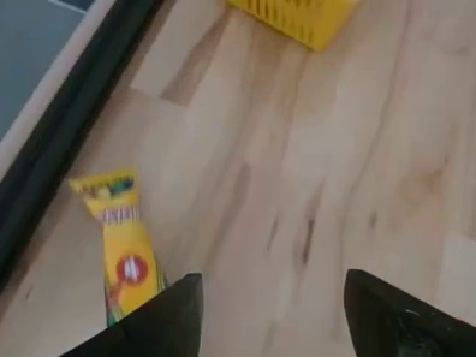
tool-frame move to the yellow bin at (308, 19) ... Right: 1.2 inches / up: 3.6 inches / forward: 7.3 inches.
